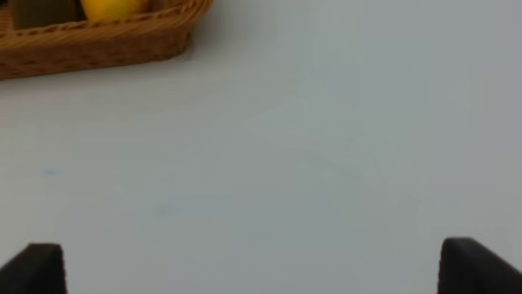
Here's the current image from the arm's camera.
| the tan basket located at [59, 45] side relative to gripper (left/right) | Left |
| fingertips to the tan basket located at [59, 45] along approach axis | 14.0 in |
